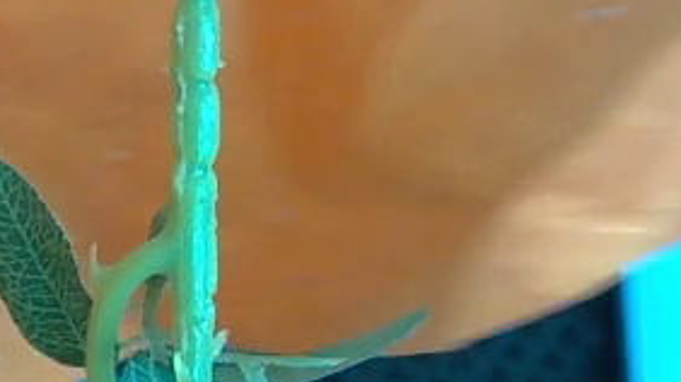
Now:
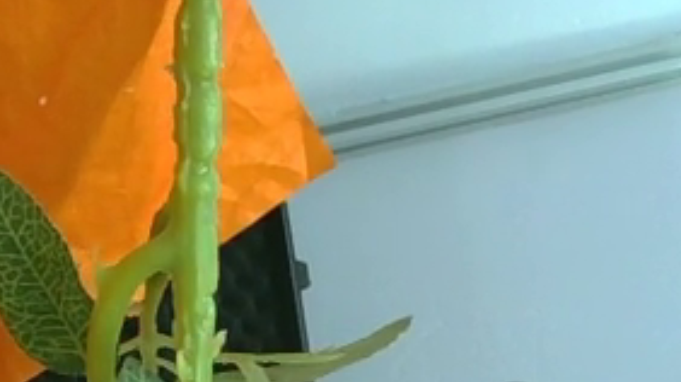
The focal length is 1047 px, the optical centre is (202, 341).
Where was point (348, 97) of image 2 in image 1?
out of view
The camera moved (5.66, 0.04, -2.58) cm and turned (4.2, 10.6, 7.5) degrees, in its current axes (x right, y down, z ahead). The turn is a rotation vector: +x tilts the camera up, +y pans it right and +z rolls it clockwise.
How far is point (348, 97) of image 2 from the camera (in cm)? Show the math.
Same point in image 1: out of view, so can't triangulate
Depth ≈ 87.0 cm
